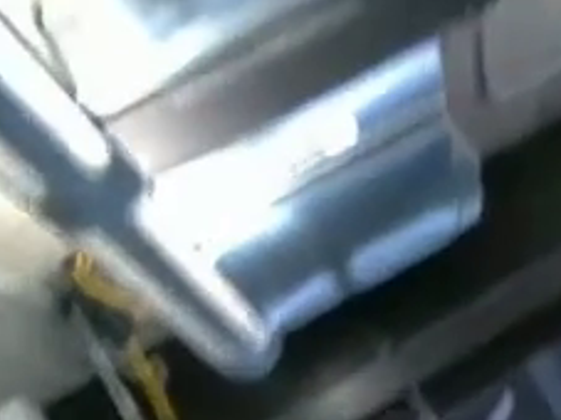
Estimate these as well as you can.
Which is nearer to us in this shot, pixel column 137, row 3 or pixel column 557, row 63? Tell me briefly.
Pixel column 137, row 3.

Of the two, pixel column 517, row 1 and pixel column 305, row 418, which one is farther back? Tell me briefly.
Pixel column 305, row 418 is more distant.

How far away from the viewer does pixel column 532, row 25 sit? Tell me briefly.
2.07 meters or so.

